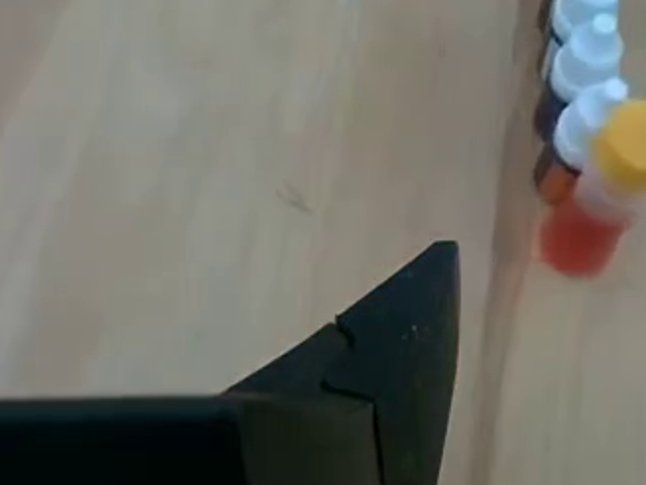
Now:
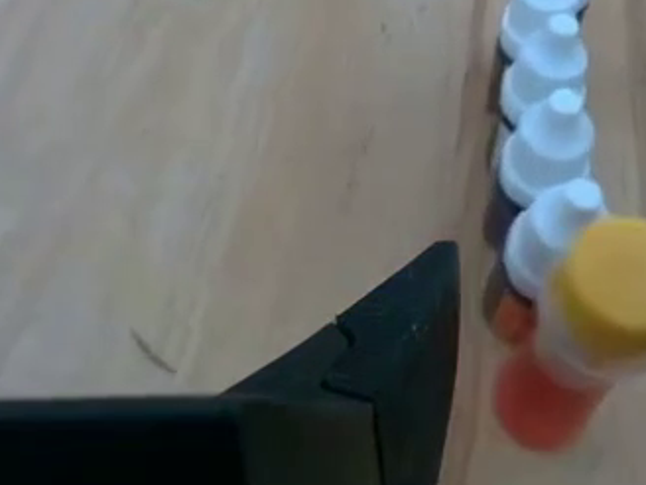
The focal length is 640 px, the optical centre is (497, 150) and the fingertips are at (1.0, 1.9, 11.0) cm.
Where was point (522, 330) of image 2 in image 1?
[564, 190]
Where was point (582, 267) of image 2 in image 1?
[612, 132]
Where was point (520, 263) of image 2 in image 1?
[567, 140]
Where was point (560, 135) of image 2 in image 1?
[599, 49]
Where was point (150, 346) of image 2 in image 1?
[296, 192]
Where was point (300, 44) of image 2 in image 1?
out of view
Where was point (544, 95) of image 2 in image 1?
[588, 19]
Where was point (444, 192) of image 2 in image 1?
[503, 94]
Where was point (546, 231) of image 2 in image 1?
[587, 116]
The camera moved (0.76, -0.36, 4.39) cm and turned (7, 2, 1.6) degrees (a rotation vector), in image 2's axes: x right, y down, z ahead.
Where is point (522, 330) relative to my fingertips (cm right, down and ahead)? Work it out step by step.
In image 1: (564, 190)
Lens distortion: small
Corrected for the turn = (564, 190) rotated by (-7, -2, -1.6) degrees = (545, 268)
Shift in y = 268 - 330 = -62 px
Pixels from centre = 268 - 150 = 118 px
Depth = (focal length · move down - pixels from centre · move ahead) / shift = (640 · (-0.36) - 118 · 4.39) / (-62) = (-230.4 - 518.02) / (-62) = -748.42 / (-62) = 12.1 cm
Right of the camera = (x - centre x) · depth / focal length = (522 - 497) · 12.1 / 640 = 0.5 cm
Down from the camera = (y - centre y) · depth / focal length = (330 - 150) · 12.1 / 640 = 3.4 cm
Offset = (right, down, depth) - fingertips = (0.5, 3.4, 12.1) - (1.0, 1.9, 11.0) = (-0.5, 1.5, 1.1) cm
Between the fingers? no
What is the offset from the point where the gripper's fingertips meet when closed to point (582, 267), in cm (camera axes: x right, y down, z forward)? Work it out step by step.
In image 1: (612, 132)
Lens distortion: small
Corrected for the turn = (612, 132) rotated by (-7, -2, -1.6) degrees = (590, 207)
Shift in y = 207 - 267 = -60 px
Pixels from centre = 207 - 150 = 57 px
Depth = (focal length · move down - pixels from centre · move ahead) / shift = (640 · (-0.36) - 57 · 4.39) / (-60) = (-230.4 - 250.23) / (-60) = -480.63 / (-60) = 8.0 cm
Right of the camera = (x - centre x) · depth / focal length = (582 - 497) · 8.0 / 640 = 1.1 cm
Down from the camera = (y - centre y) · depth / focal length = (267 - 150) · 8.0 / 640 = 1.5 cm
Offset = (right, down, depth) - fingertips = (1.1, 1.5, 8.0) - (1.0, 1.9, 11.0) = (0.1, -0.4, -3.0) cm
Between the fingers? maybe
